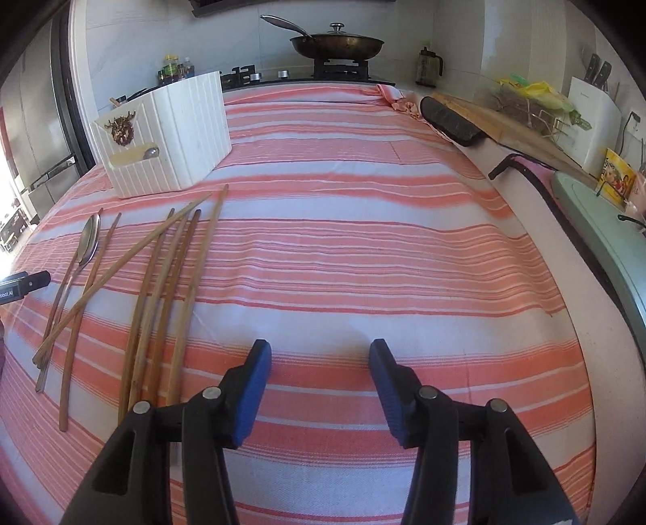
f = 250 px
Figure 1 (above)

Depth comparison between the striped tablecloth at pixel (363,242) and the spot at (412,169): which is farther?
The spot at (412,169).

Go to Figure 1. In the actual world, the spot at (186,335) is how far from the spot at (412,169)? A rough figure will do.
10 inches.

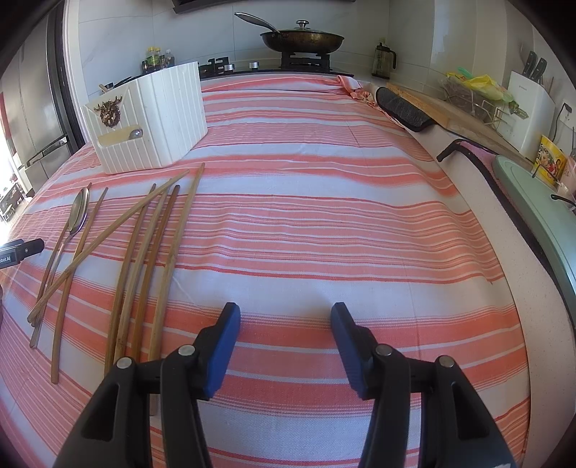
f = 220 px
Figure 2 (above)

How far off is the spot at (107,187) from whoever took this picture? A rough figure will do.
8 inches.

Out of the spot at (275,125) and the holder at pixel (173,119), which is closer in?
The holder at pixel (173,119).

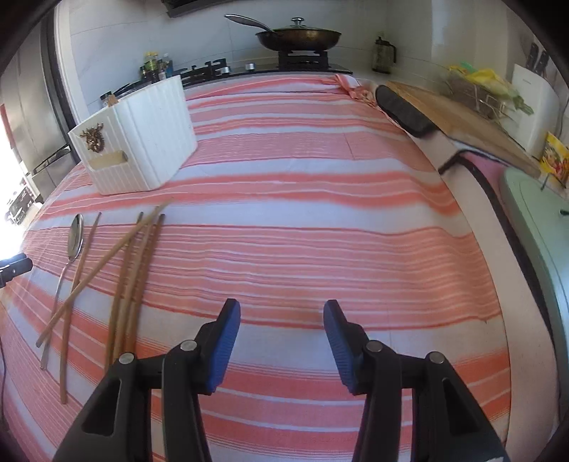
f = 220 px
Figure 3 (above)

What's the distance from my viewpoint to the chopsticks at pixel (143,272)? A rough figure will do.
6 inches.

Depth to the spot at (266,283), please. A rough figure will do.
6 inches.

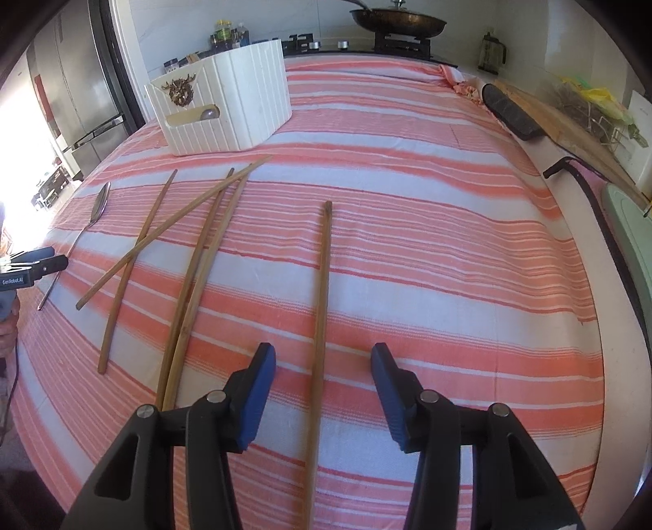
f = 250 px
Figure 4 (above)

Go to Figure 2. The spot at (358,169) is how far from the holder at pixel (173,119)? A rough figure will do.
9 inches.

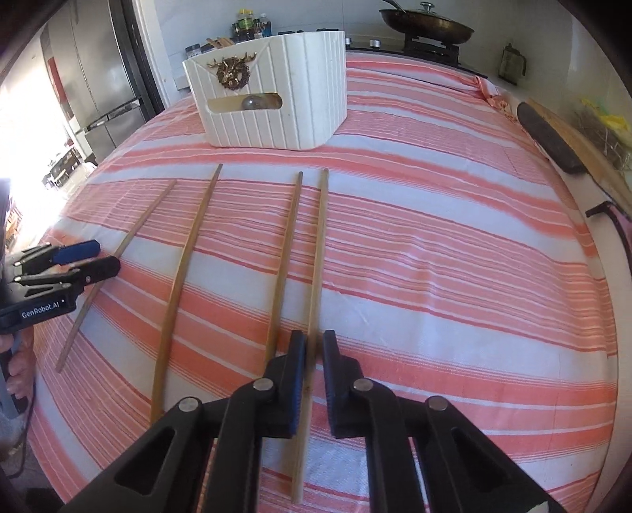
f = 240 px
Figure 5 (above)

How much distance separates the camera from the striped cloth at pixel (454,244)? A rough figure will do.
6 inches.

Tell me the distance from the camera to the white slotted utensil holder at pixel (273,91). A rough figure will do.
7 inches.

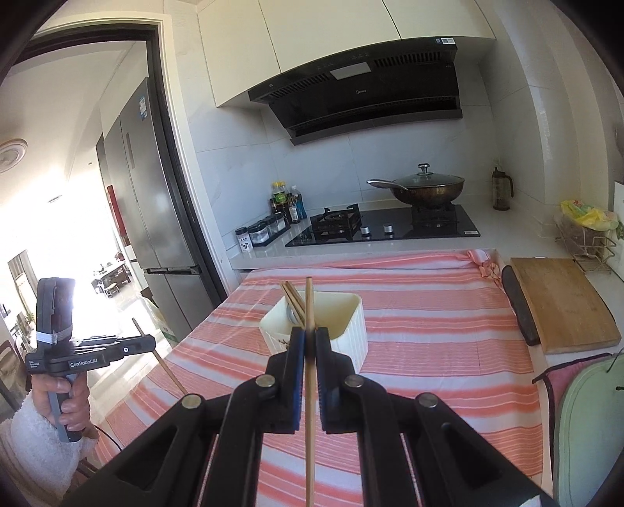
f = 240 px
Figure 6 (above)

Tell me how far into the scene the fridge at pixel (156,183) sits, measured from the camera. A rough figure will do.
38 inches.

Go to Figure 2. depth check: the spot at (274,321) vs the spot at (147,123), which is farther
The spot at (147,123).

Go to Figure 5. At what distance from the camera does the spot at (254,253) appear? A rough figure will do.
6 inches.

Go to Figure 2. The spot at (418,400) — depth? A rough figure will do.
3 inches.

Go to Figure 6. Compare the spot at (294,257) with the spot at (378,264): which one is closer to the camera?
The spot at (378,264).

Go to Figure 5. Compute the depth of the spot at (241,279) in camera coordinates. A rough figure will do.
6 inches.

